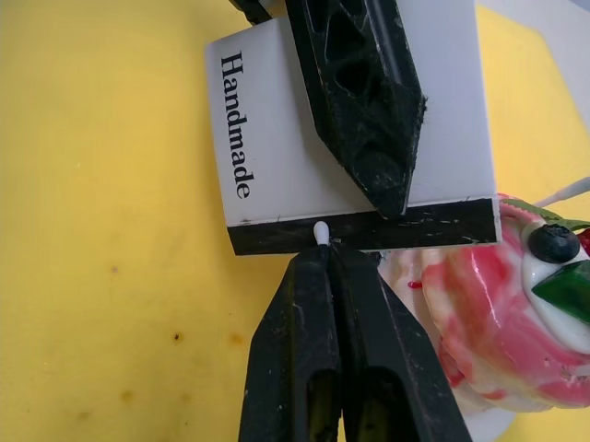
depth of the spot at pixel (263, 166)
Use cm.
Approximately 11.5 cm
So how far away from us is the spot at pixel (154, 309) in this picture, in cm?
Approximately 13.7 cm
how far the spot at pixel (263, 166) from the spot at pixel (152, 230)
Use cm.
Approximately 6.2 cm
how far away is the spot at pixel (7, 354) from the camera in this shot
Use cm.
Approximately 11.3 cm
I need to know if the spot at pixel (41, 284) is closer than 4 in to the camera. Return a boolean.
False
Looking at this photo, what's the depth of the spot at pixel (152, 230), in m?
Approximately 0.147 m
